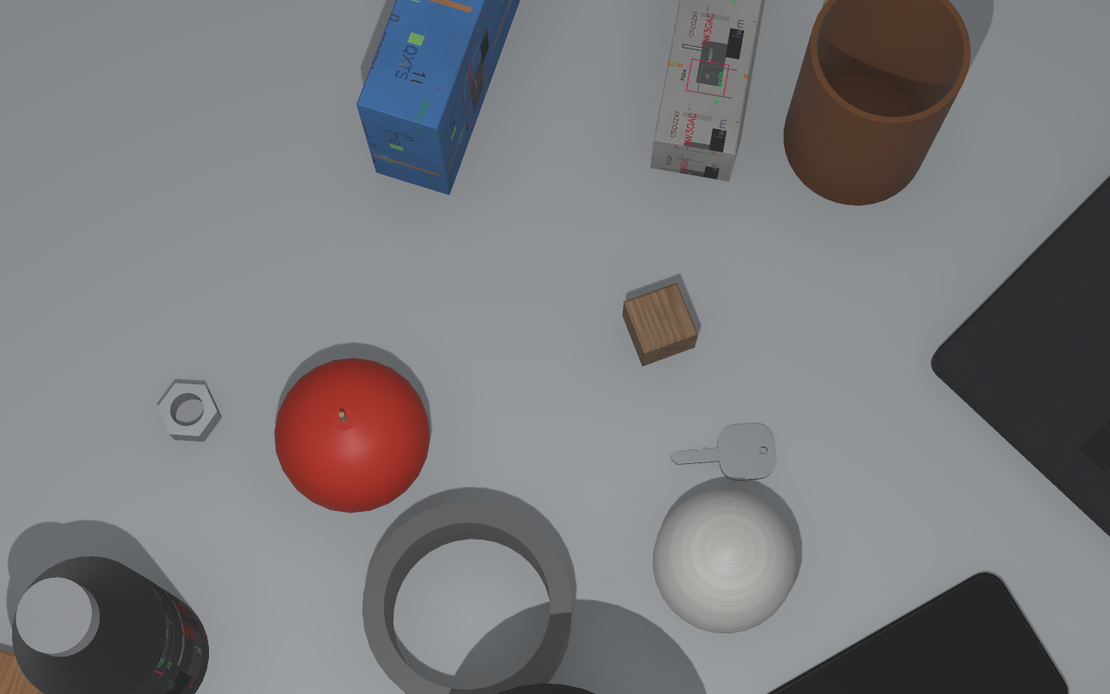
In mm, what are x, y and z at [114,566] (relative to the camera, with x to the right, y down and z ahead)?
(-186, 93, 784)

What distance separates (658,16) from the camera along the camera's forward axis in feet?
3.198

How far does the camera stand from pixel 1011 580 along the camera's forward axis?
89.7 centimetres

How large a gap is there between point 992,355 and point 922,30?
162 millimetres

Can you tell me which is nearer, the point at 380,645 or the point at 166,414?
the point at 380,645

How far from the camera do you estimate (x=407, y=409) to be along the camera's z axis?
34.00 inches

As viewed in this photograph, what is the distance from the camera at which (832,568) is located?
2.950 feet

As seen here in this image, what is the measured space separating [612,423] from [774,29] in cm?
22.7

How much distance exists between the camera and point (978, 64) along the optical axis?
96.6 centimetres

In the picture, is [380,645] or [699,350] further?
[699,350]

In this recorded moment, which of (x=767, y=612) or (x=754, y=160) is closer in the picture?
(x=767, y=612)

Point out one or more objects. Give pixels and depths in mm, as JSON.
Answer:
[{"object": "ball", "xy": [724, 560], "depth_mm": 834}, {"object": "key", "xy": [737, 453], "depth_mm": 911}]

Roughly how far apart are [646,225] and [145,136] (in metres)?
0.262

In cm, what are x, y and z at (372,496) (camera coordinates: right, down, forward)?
(-8.5, 6.9, 86.3)

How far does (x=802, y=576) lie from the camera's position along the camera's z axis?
89.8 centimetres

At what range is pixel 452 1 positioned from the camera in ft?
2.878

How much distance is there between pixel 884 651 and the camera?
88.1cm

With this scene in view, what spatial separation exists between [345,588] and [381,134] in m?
0.219
